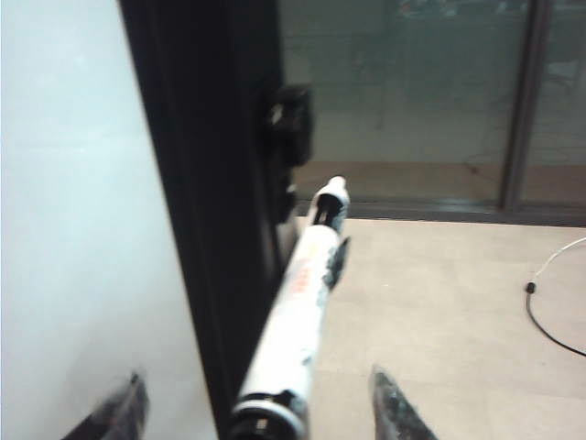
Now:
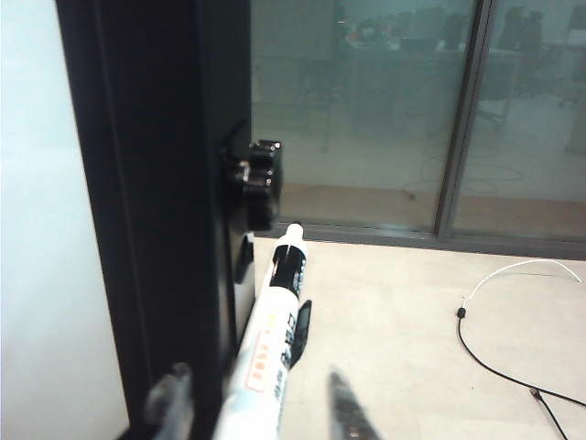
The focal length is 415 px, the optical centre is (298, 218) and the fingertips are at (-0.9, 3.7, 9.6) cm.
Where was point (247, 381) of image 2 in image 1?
[291, 294]
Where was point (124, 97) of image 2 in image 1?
[171, 54]
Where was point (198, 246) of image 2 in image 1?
[241, 181]
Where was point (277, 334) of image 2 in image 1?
[319, 261]
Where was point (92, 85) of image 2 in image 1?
[146, 47]
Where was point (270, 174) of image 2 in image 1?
[300, 113]
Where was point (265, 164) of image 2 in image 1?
[294, 106]
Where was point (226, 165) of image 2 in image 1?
[259, 107]
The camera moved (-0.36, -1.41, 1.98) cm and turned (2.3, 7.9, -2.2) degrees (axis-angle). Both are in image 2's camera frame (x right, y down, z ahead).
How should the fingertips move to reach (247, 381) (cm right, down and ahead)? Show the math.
In image 1: (291, 294)
Lens distortion: small
Without the rotation = (291, 294) rotated by (-2.3, -7.9, 2.2) degrees = (230, 311)
Disparity in y = 311 − 381 = -70 px
Pixels from centre = 311 − 218 = 93 px
Depth = (focal length × move down − pixels from centre × move ahead) / disparity = (415 × (-1.41) − 93 × 1.98) / (-70) = (-585.15 − 184.14) / (-70) = -769.29 / (-70) = 11.0 cm
Right of the camera = (x − centre x) × depth / focal length = (247 − 298) × 11.0 / 415 = -1.4 cm
Down from the camera = (y − centre y) × depth / focal length = (381 − 218) × 11.0 / 415 = 4.3 cm
From the fingertips = (right, down, depth) − fingertips = (-1.4, 4.3, 11.0) − (-0.9, 3.7, 9.6) = (-0.5, 0.6, 1.4) cm
If I closed now, would that point be between the fingertips? maybe
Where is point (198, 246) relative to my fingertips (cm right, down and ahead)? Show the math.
In image 1: (241, 181)
Lens distortion: small
Without the rotation = (241, 181) rotated by (-2.3, -7.9, 2.2) degrees = (183, 194)
Disparity in y = 194 − 246 = -52 px
Pixels from centre = 194 − 218 = -24 px
Depth = (focal length × move down − pixels from centre × move ahead) / disparity = (415 × (-1.41) − (-24) × 1.98) / (-52) = (-585.15 − (-47.52)) / (-52) = -537.63 / (-52) = 10.3 cm
Right of the camera = (x − centre x) × depth / focal length = (198 − 298) × 10.3 / 415 = -2.5 cm
Down from the camera = (y − centre y) × depth / focal length = (246 − 218) × 10.3 / 415 = 0.7 cm
From the fingertips = (right, down, depth) − fingertips = (-2.5, 0.7, 10.3) − (-0.9, 3.7, 9.6) = (-1.6, -3.0, 0.7) cm
If I closed now, would that point be between the fingertips? no
